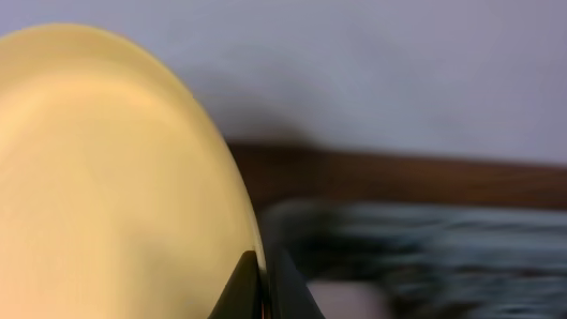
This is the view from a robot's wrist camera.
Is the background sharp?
No, it's very blurry.
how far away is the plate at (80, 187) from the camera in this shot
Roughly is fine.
13 centimetres
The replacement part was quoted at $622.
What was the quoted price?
$622
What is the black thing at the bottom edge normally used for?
It looks like a gripper, which is used for grasping and holding objects.
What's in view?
A rounded cream object, dark gripper tips, a brown horizontal strip, a pale bluish-grey surface and blurry grey and dark shapes.
